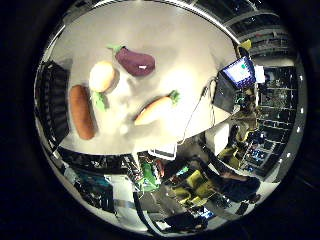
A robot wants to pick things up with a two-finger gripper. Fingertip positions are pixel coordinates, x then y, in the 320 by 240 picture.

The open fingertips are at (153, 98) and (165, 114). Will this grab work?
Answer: Yes

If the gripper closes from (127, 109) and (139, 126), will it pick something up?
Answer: No

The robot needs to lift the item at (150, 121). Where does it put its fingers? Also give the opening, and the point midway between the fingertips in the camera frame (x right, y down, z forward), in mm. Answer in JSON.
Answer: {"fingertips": [[154, 98], [163, 116]], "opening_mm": 84, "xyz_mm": [-42, 28, 299]}

